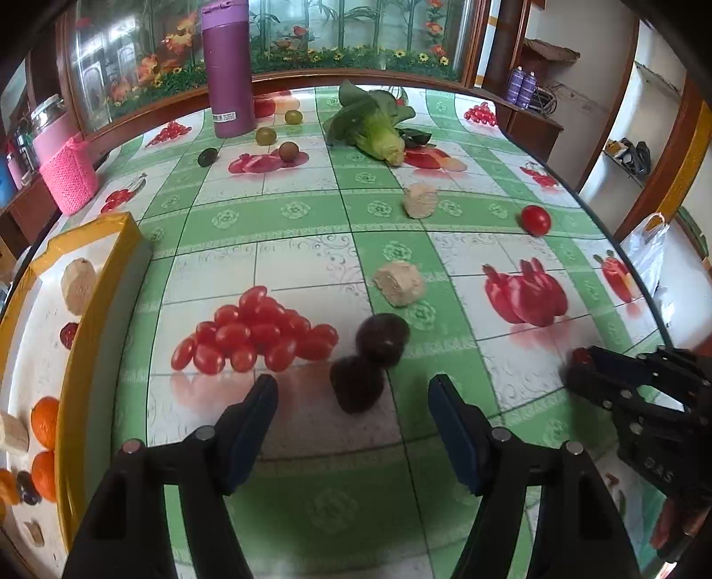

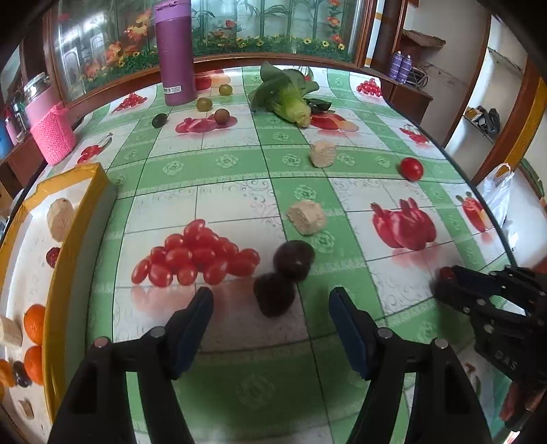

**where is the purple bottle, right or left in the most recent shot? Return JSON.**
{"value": "left"}

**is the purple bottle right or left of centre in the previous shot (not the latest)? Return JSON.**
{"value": "left"}

